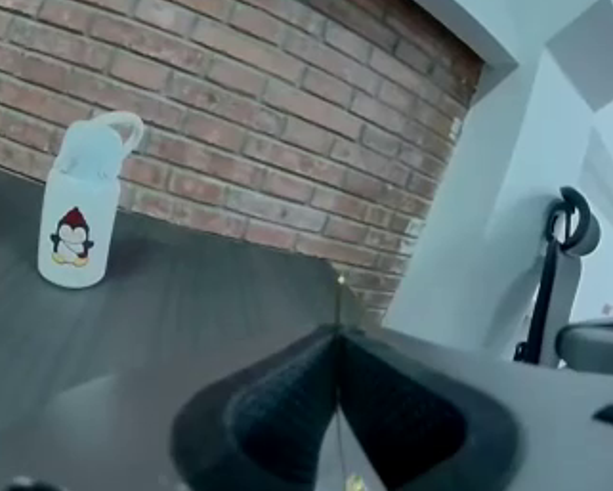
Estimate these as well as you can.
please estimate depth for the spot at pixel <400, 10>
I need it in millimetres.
Estimated at 511 millimetres.
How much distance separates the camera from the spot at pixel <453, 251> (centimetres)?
67.5 centimetres from the camera.
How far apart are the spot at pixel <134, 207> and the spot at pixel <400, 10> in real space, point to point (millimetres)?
That's roughly 734 millimetres.
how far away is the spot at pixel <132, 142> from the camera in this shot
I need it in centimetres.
That's 30.2 centimetres.
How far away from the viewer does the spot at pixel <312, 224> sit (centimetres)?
66.7 centimetres.
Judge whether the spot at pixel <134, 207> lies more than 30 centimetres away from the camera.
Yes
